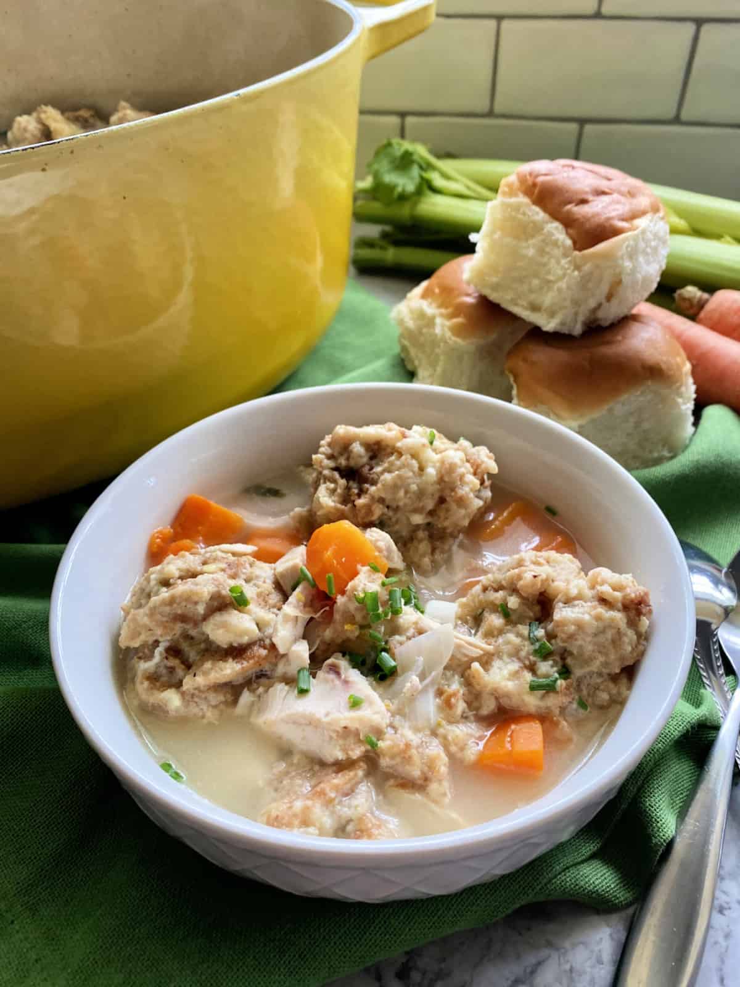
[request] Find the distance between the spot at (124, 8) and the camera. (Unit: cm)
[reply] Close to 49.7 cm.
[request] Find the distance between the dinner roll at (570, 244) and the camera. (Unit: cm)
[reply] Close to 45.4 cm.
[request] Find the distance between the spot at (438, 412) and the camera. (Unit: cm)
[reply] Close to 42.0 cm.
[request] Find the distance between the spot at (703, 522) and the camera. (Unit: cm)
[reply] Close to 44.8 cm.
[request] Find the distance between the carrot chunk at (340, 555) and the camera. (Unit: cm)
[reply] Close to 37.1 cm.
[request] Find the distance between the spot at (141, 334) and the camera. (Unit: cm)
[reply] Close to 41.0 cm.
